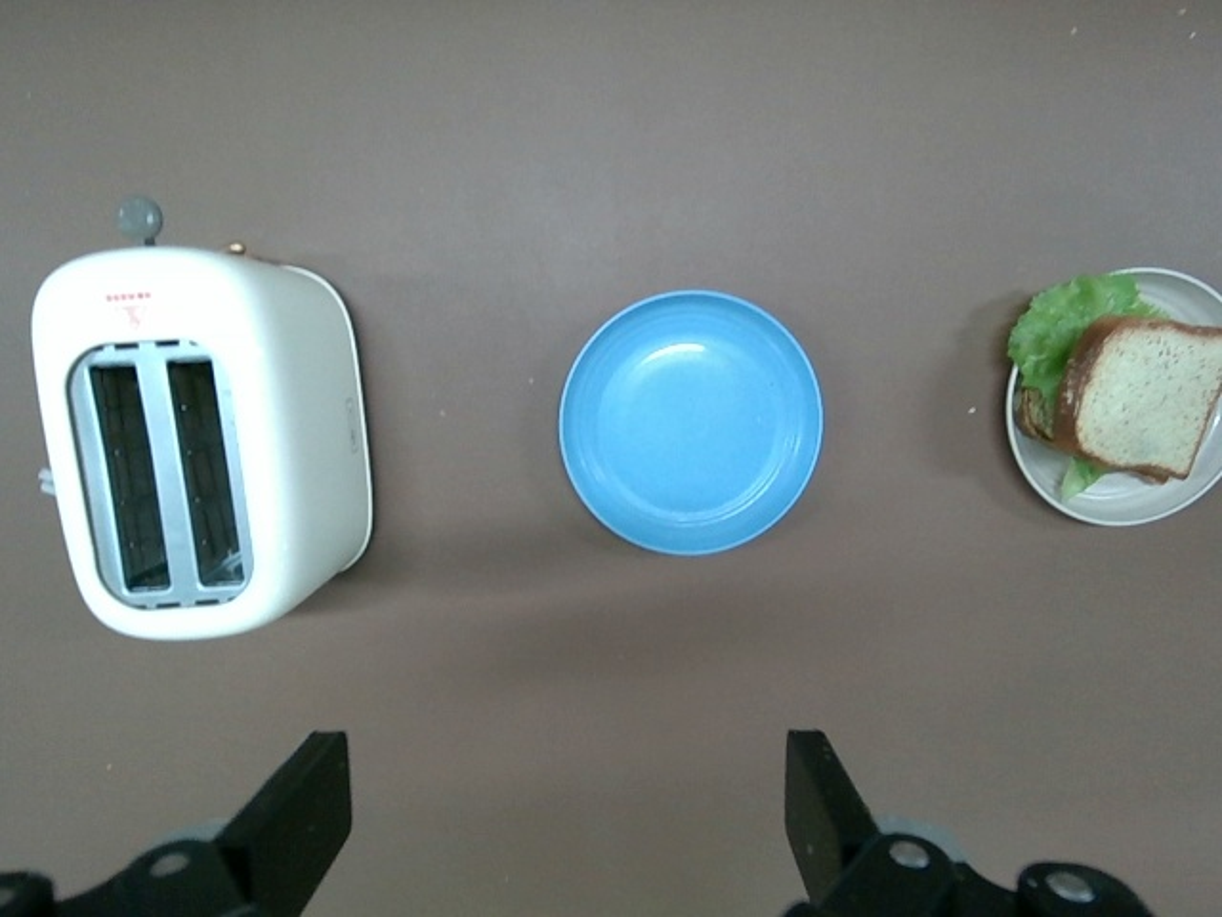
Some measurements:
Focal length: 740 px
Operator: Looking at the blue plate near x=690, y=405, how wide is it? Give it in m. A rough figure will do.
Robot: approximately 0.20 meters
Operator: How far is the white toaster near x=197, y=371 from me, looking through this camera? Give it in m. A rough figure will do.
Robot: approximately 0.42 meters
